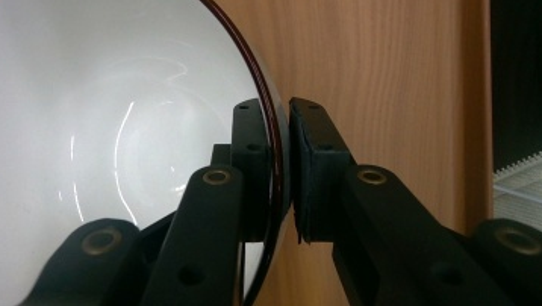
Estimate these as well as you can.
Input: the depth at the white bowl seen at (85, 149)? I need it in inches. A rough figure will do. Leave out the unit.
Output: 6
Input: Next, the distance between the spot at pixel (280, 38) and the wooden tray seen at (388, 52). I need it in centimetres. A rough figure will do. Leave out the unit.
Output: 5
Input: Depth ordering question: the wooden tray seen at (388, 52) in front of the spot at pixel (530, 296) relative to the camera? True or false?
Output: false
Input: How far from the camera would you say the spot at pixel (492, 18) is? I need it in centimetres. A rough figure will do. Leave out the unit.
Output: 17
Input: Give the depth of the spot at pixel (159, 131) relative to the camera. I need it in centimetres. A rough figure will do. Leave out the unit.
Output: 14
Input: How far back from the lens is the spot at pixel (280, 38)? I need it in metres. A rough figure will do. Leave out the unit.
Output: 0.15
